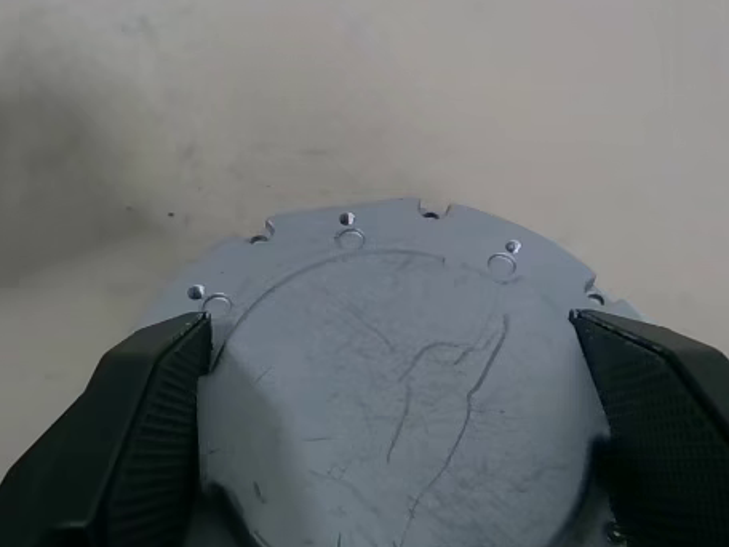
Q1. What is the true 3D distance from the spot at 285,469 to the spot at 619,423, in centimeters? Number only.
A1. 4.5

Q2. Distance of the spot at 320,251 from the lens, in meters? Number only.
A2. 0.108

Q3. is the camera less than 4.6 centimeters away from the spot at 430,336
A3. No.

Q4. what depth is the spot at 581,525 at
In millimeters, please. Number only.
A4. 84

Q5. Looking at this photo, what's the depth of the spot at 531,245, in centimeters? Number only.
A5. 11.3

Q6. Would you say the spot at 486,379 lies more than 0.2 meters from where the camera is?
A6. No.

